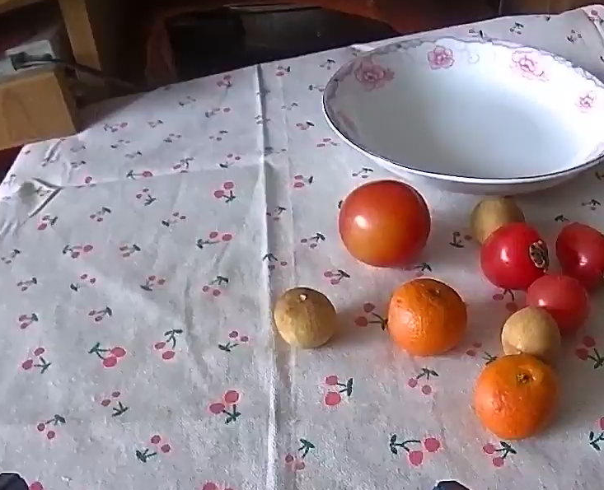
<question>what depth is the spot at [409, 46] at
Roughly is fine. Reply in plain English.</question>
<answer>It's about 0.43 metres away.</answer>
<question>How far away does the spot at [80, 254] sit from the point where this was shot? Roughly is fine. Reply in plain English.</question>
<answer>Around 0.34 metres.</answer>
<question>For this image, determine the depth of the spot at [491, 304]. Roughly is fine. Reply in plain English.</question>
<answer>Maybe 0.28 metres.</answer>
<question>Compute the depth of the spot at [109, 114] in camera coordinates. Roughly is fine. Reply in plain English.</question>
<answer>0.48 metres.</answer>
<question>If I'm looking through this camera, how far away is the spot at [568, 205]? Roughly is fine. Reply in plain English.</question>
<answer>0.33 metres or so.</answer>
<question>Please report the distance between the lens and the spot at [498, 116]. Roughly is fine. Reply in plain English.</question>
<answer>It's roughly 0.39 metres from the lens.</answer>
<question>What's the range from the camera to the spot at [515, 111]? Roughly is fine. Reply in plain English.</question>
<answer>About 0.40 metres.</answer>
